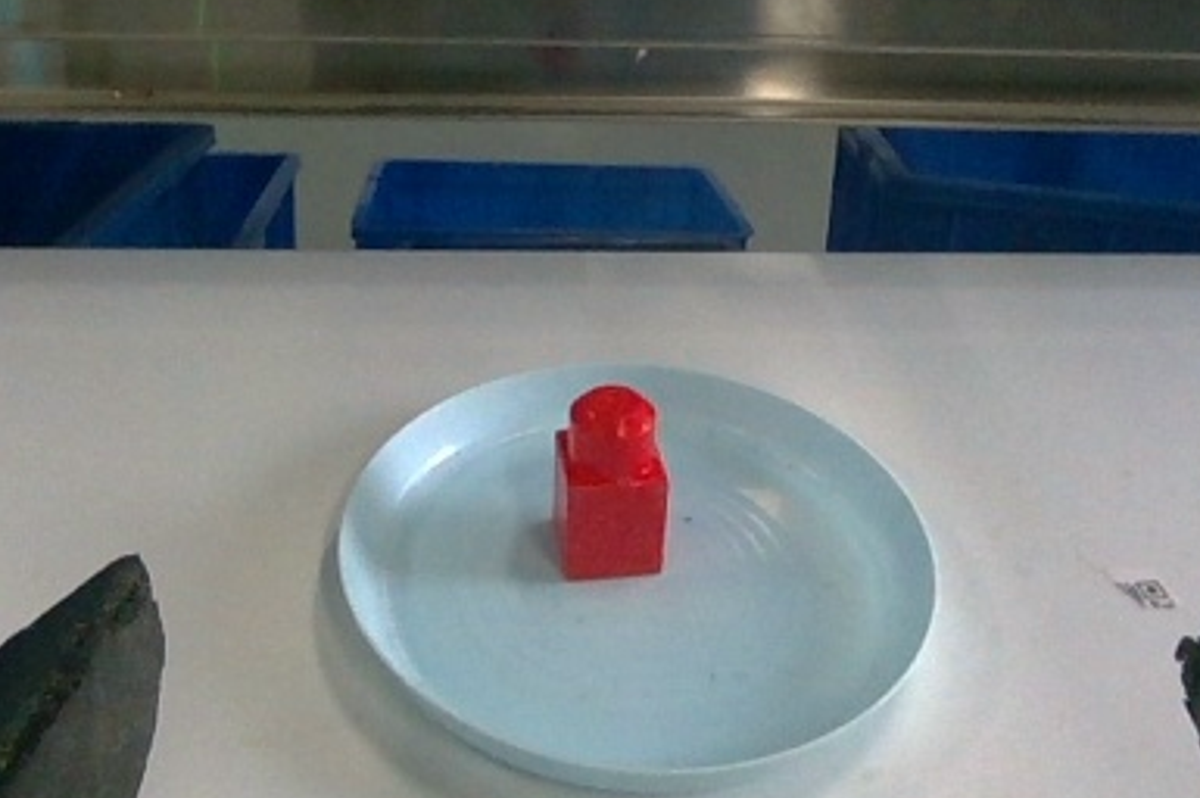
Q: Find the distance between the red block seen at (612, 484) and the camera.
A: 37.3 centimetres
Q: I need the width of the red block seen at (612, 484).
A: 3.2 centimetres
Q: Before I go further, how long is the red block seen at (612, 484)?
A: 6.2 centimetres
